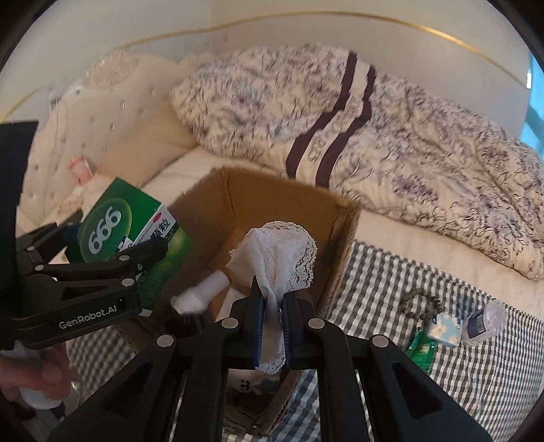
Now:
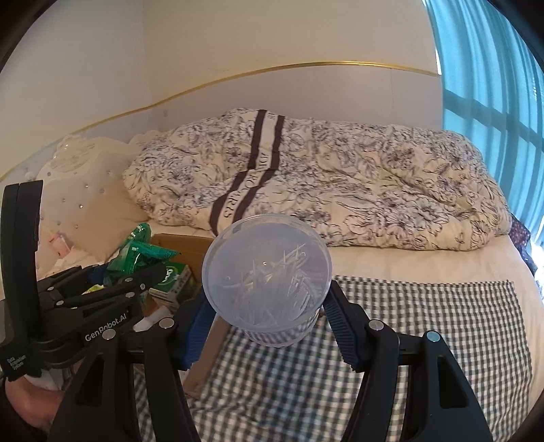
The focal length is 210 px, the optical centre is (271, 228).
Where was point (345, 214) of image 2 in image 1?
[452, 199]
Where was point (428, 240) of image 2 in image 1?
[510, 256]
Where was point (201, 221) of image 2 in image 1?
[274, 158]
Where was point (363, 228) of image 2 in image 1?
[466, 222]
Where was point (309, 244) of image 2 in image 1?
moved
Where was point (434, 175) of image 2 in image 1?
[521, 189]
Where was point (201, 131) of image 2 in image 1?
[277, 56]
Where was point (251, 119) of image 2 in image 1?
[343, 57]
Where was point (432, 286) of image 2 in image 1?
[505, 306]
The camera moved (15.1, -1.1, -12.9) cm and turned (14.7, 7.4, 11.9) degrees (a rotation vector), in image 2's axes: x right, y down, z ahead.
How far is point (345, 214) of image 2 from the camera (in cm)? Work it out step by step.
Same point in image 1: (452, 199)
Lens distortion: too large to triangulate
Depth by eye: about 53.5 cm
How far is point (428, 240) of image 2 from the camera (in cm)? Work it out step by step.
Same point in image 1: (510, 256)
Lens distortion: too large to triangulate
Depth by eye: about 43.6 cm
